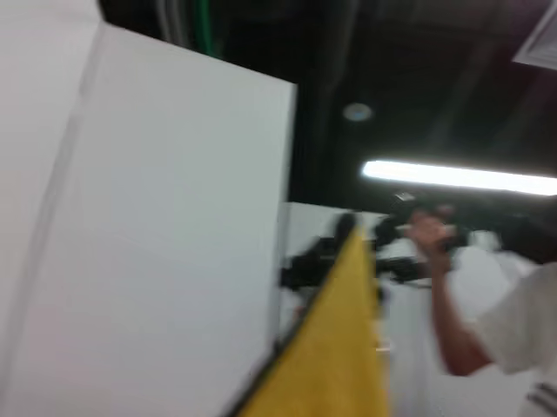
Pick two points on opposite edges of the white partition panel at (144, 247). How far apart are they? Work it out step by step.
Actual span ≈ 39.1 cm
Edge pixels: (40, 216), (275, 287)
Span in the image = √((275 − 40)² + (287 − 216)²) = 245 px
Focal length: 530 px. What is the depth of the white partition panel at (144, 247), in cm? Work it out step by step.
Depth = focal length × actual span / span in the image = 530 × 39.1 / 245 = 84.6 cm
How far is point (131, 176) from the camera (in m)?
0.902
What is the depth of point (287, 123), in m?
1.007
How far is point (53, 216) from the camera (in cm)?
85.1
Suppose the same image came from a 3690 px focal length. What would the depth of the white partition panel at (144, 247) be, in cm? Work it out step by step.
Depth = focal length × actual span / span in the image = 3690 × 39.1 / 245 = 588.9 cm
